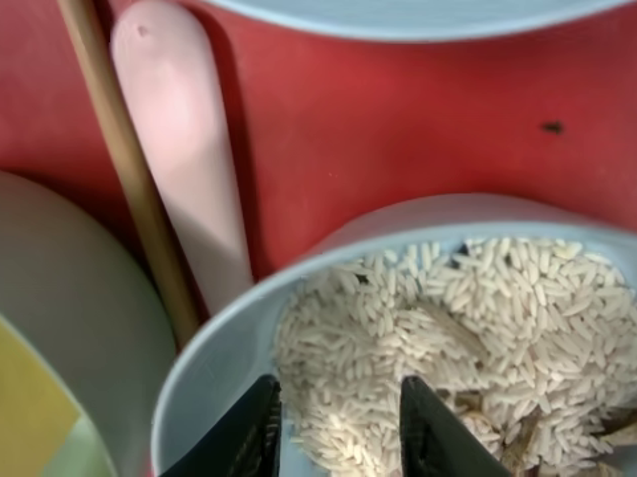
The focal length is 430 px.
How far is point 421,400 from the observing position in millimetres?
78

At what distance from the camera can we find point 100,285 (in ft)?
0.33

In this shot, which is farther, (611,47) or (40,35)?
(40,35)

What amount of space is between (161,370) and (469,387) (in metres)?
0.08

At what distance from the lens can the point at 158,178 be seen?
10.3 cm

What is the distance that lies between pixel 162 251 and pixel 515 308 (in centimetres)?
8.8

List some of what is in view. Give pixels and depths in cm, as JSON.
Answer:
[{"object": "rice scraps", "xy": [503, 333], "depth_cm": 10.1}, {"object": "white fork", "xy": [186, 159], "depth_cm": 9.9}]

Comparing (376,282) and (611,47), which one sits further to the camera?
(376,282)

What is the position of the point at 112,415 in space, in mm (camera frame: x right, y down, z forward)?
(-41, 36, 88)

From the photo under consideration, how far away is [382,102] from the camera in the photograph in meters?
0.09

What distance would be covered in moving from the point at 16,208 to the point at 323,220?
0.07 meters

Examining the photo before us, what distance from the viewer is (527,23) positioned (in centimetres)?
6.2

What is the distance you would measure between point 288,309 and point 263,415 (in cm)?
3.4

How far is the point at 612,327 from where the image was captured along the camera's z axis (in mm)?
96

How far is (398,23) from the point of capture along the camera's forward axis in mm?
70

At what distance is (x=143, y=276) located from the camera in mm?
121

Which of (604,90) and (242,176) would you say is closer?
(604,90)

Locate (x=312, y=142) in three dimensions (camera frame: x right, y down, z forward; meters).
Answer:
(-0.001, -0.022, 0.098)
